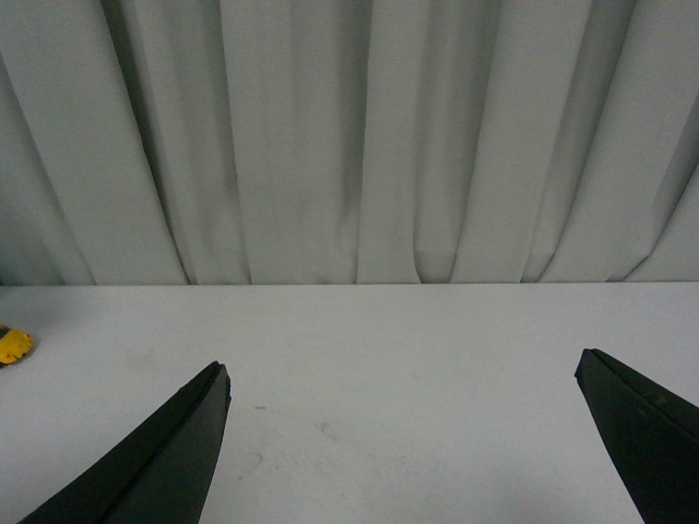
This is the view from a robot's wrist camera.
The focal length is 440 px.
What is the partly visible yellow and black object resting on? On the white table surface.
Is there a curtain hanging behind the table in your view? Yes, a pale grey curtain hangs behind the table.
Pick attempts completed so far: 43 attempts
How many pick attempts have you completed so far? 43 attempts
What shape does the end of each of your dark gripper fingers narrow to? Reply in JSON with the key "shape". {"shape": "pointed"}
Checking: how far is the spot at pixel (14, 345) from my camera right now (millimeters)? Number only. 469
